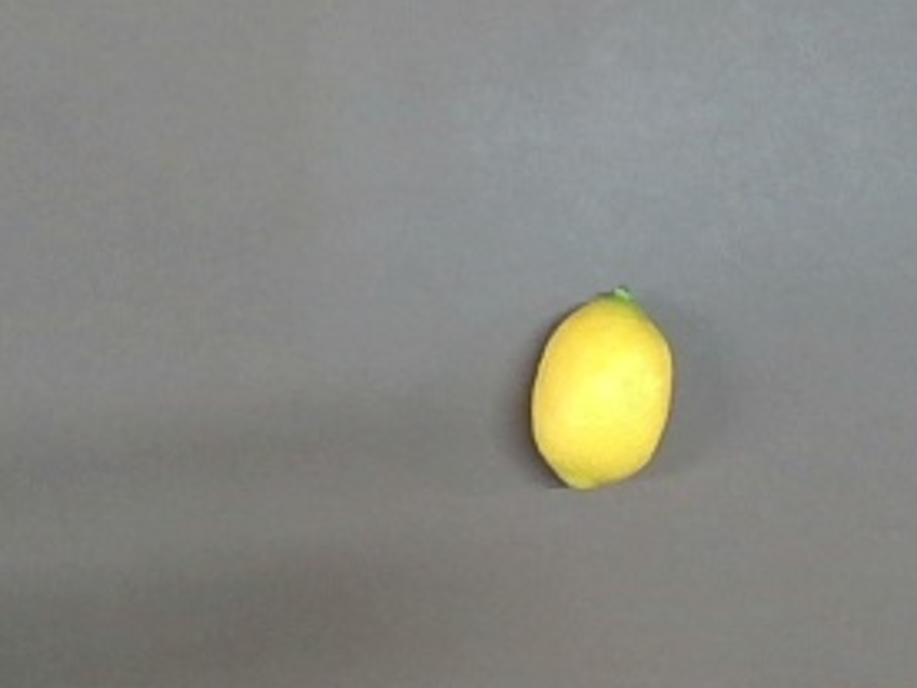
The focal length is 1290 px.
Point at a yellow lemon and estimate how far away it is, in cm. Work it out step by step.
Position in the image: (599, 397)
Edges: (601, 297), (601, 483)
Apparent span = 483 − 297 = 186 px
Actual span ≈ 8.4 cm
Distance = focal length × actual span / apparent span = 1290 × 8.4 / 186 = 58.3 cm
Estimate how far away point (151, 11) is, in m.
0.616
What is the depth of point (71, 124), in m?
0.619
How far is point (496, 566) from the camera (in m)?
0.625
